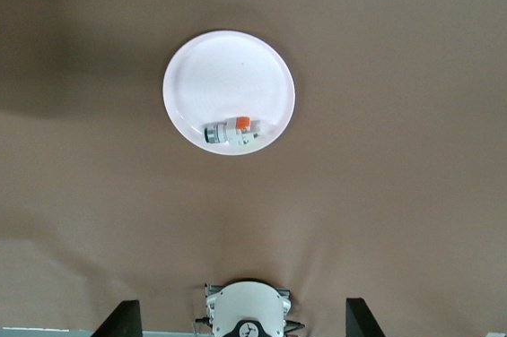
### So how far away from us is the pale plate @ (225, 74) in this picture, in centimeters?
approximately 48.2 cm

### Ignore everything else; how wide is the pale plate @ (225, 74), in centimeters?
approximately 18.3 cm

